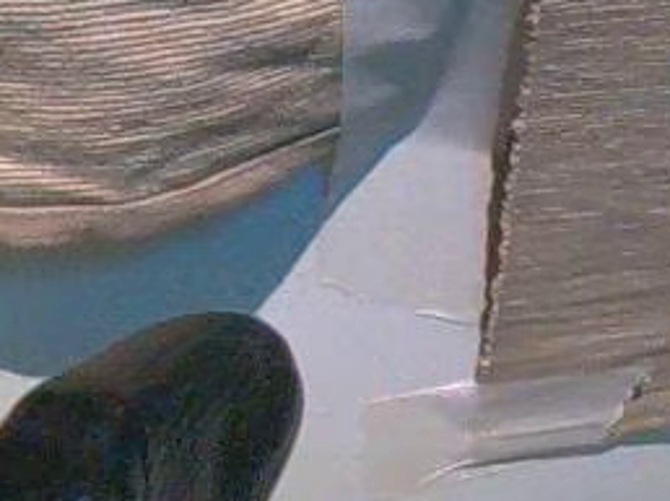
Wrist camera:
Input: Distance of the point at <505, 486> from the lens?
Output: It's 324 mm away.
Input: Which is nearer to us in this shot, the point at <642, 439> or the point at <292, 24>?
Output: Pretty sure it's the point at <292, 24>.
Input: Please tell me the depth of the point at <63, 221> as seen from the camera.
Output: The camera is 203 mm from the point at <63, 221>.
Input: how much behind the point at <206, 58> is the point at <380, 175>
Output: The gap is 40 mm.
